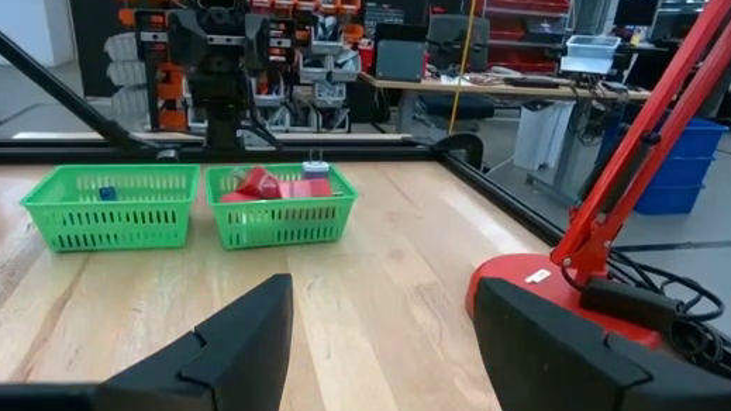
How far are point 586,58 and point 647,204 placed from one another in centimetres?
105.4

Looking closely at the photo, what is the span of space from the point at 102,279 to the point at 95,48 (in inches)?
168.90

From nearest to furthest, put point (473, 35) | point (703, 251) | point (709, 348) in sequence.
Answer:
point (709, 348)
point (703, 251)
point (473, 35)

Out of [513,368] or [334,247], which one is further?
[334,247]

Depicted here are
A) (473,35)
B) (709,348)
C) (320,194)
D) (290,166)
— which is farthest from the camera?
(473,35)

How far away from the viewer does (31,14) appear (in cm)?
441.7

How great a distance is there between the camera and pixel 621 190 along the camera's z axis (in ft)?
1.143

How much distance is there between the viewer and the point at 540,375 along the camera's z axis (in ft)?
0.254

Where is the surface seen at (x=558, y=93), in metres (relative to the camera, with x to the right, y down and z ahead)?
(1.038, -0.605, 2.534)

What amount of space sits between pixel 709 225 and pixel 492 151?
152.8cm

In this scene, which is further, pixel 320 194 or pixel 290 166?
pixel 290 166

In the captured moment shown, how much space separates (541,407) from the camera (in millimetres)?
77

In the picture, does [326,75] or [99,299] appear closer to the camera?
[99,299]

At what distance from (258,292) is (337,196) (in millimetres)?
379

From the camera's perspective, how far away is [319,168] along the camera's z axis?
1.739 feet

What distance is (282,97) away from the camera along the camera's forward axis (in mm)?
2285

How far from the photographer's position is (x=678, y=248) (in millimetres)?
2603

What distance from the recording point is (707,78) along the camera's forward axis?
33.6cm

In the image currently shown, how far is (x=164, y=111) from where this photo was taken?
252.0 cm

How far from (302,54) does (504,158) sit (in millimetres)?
2111

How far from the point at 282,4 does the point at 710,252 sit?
260.8cm

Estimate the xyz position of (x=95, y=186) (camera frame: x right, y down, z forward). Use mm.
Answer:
(-303, -21, 489)

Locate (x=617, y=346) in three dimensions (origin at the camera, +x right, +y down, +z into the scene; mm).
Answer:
(38, 21, 70)
